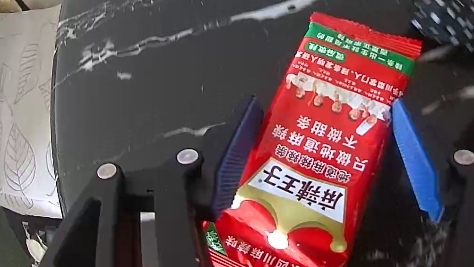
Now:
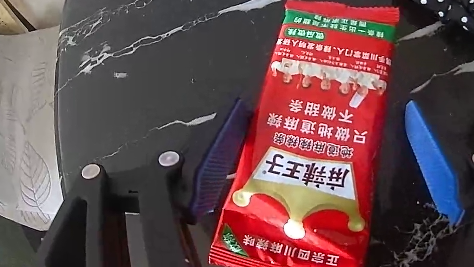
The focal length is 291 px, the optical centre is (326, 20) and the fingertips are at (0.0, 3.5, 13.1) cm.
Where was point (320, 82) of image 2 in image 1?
[332, 104]
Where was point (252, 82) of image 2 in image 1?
[265, 91]
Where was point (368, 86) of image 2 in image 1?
[377, 116]
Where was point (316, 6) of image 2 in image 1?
[341, 24]
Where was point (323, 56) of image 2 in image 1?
[339, 77]
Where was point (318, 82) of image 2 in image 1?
[329, 103]
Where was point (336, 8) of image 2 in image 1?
[360, 30]
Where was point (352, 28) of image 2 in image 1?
[373, 54]
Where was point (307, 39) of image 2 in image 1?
[327, 57]
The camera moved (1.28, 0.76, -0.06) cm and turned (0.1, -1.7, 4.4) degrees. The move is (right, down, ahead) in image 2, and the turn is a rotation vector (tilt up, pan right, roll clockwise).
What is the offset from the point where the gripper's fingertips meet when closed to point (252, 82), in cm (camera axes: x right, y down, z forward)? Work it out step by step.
Same point in image 1: (265, 91)
Lens distortion: small
With the camera's turn undone = (265, 91) rotated by (-0.1, 1.7, -4.4) degrees = (280, 95)
Shift in x = 280 - 252 = 28 px
Pixels from centre = 280 - 326 = -46 px
Depth = (focal length * move right - pixels from centre * move ahead) / shift = (291 * 1.28 - (-46) * (-0.06)) / 28 = (372.48 - 2.76) / 28 = 369.72 / 28 = 13.2 cm
Right of the camera ≈ -3.5 cm
Down from the camera ≈ 2.9 cm
Offset = (right, down, depth) - fingertips = (-3.5, 2.9, 13.2) - (0.0, 3.5, 13.1) = (-3.5, -0.6, 0.1) cm
Is that point where the fingertips would close? maybe
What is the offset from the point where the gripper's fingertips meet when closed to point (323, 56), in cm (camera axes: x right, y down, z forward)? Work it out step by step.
Same point in image 1: (339, 77)
Lens distortion: small
With the camera's turn undone = (339, 77) rotated by (-0.1, 1.7, -4.4) degrees = (352, 76)
Shift in x = 352 - 323 = 29 px
Pixels from centre = 352 - 326 = 26 px
Depth = (focal length * move right - pixels from centre * move ahead) / shift = (291 * 1.28 - 26 * (-0.06)) / 29 = (372.48 - (-1.56)) / 29 = 374.04 / 29 = 12.9 cm
Right of the camera = (x - centre x) * depth / focal length = (323 - 326) * 12.9 / 291 = -0.1 cm
Down from the camera = (y - centre y) * depth / focal length = (56 - 20) * 12.9 / 291 = 1.6 cm
Offset = (right, down, depth) - fingertips = (-0.1, 1.6, 12.9) - (0.0, 3.5, 13.1) = (-0.1, -1.9, -0.2) cm
Is that point where the fingertips would close? no
